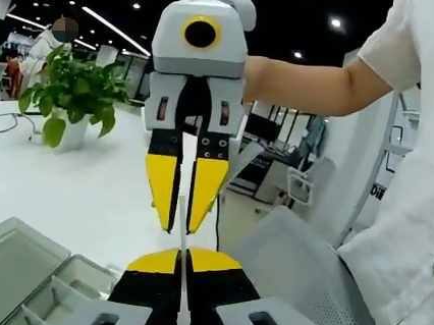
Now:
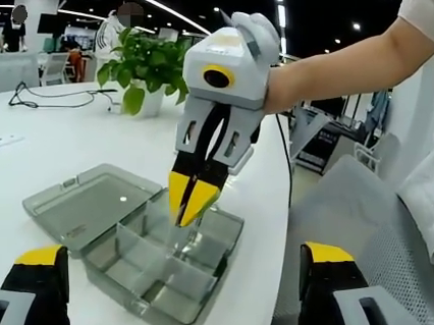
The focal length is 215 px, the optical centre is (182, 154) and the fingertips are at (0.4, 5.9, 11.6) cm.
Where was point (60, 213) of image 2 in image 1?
out of view
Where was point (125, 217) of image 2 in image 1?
[29, 295]
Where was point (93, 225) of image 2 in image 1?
[1, 301]
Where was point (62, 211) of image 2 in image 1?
out of view
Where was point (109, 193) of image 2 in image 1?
[18, 254]
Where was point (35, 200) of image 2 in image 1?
out of view
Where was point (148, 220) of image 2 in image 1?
[57, 292]
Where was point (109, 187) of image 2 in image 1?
[18, 247]
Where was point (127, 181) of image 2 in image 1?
[36, 242]
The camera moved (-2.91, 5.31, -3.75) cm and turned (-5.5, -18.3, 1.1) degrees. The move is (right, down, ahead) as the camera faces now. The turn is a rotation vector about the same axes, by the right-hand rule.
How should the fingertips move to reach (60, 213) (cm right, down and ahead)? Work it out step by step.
Same point in image 1: out of view, so can't triangulate
Depth ≈ 22.2 cm
Right of the camera ≈ -14.6 cm
Down from the camera ≈ 7.1 cm
From the fingertips = (right, down, depth) - fingertips = (-14.6, 7.1, 22.2) - (0.4, 5.9, 11.6) = (-15.0, 1.2, 10.6) cm
Between the fingers? no
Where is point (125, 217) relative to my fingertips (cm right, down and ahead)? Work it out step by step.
Same point in image 1: (29, 295)
Lens distortion: too large to triangulate
Depth ≈ 22.5 cm
Right of the camera ≈ -6.2 cm
Down from the camera ≈ 7.0 cm
From the fingertips = (right, down, depth) - fingertips = (-6.2, 7.0, 22.5) - (0.4, 5.9, 11.6) = (-6.6, 1.1, 10.9) cm
Between the fingers? no
